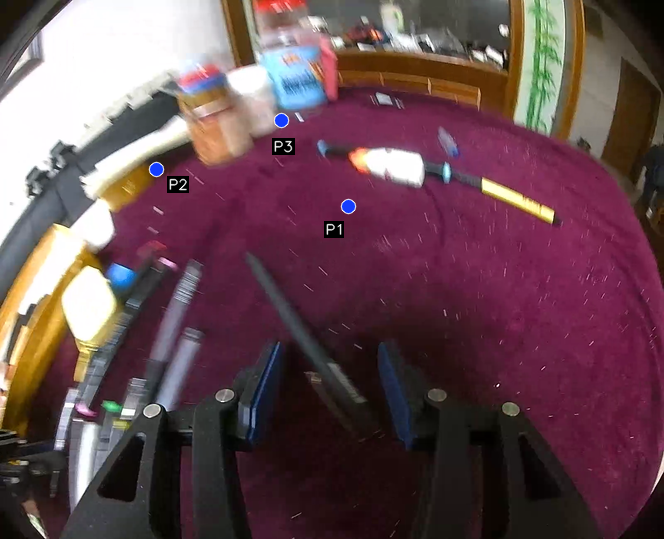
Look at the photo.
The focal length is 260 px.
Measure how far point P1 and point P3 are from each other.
0.272 metres
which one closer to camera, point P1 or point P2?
point P1
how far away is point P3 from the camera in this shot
0.361 metres
